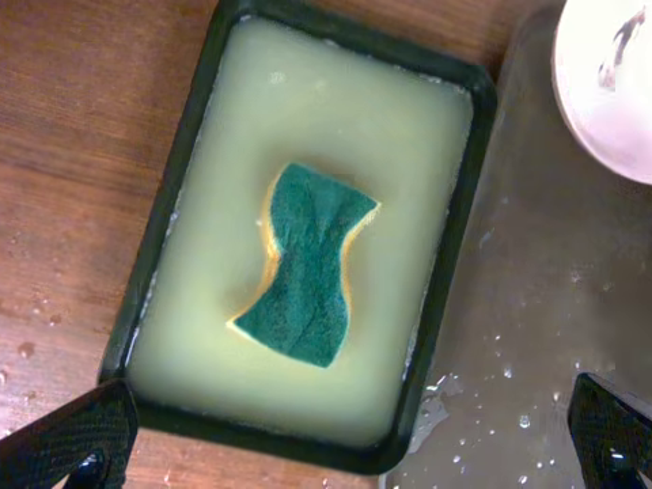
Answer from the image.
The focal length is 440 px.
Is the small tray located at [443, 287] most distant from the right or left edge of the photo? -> Left.
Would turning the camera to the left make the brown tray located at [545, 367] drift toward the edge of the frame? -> Yes.
